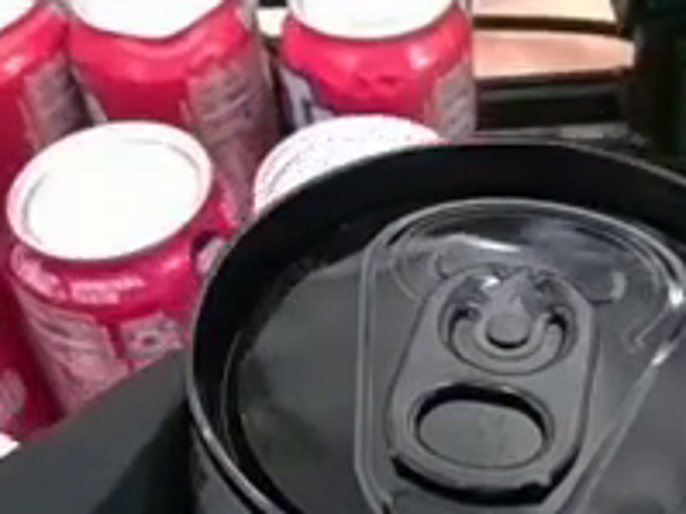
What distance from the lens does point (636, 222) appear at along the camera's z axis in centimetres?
10.5

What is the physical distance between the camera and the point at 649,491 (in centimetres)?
8.2

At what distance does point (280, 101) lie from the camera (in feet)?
1.248

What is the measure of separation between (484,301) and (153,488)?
32 millimetres

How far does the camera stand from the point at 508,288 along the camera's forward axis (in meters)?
0.097

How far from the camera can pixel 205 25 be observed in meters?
0.355

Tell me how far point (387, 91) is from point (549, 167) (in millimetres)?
239

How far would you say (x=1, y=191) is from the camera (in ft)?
1.256

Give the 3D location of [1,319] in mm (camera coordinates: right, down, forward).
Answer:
(-94, 17, 315)

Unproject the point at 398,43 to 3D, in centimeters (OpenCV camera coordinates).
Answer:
(1.7, -6.6, 33.9)

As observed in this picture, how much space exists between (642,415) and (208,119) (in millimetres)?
288

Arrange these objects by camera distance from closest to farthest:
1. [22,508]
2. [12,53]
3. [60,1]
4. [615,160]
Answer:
[22,508] → [615,160] → [12,53] → [60,1]

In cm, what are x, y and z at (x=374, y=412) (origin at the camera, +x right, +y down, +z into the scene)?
(0.3, 1.2, 8.9)

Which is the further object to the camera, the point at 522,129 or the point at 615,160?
the point at 522,129

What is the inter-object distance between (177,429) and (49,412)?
0.871ft

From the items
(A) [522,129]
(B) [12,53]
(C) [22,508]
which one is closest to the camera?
(C) [22,508]

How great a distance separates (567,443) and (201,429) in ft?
0.091

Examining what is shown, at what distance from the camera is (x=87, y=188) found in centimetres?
29.9

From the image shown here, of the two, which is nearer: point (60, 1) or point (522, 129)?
point (60, 1)

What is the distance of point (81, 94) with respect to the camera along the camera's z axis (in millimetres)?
383

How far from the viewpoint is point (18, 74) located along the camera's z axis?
0.365 metres
